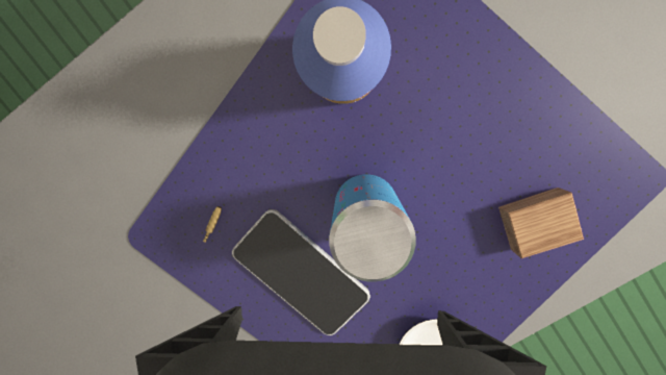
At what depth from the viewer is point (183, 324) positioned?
43.7cm

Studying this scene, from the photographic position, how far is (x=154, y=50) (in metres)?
0.374

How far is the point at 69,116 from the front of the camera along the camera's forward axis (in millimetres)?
392

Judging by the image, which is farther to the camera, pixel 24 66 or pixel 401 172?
pixel 24 66

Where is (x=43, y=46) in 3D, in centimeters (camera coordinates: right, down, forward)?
(-78.4, -38.1, 98.8)

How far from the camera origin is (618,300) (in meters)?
1.058

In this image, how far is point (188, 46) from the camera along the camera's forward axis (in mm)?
372

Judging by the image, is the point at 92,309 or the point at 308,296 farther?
the point at 92,309

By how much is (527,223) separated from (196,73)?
0.369 meters

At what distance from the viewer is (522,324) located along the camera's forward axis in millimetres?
417

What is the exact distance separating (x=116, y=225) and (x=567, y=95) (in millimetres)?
501

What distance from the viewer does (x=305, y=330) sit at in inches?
16.87

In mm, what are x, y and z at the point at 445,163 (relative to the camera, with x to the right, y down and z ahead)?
(118, -26, 382)

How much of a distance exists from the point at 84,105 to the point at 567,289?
56.2 cm

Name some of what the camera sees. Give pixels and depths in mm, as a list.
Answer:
- phone (300, 272): 405 mm
- plug (212, 222): 398 mm
- can (370, 230): 273 mm
- block (541, 222): 364 mm
- bottle (341, 48): 208 mm

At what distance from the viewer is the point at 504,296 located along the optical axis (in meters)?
0.409

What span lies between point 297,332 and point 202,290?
0.121m

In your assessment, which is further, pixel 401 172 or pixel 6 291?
pixel 6 291
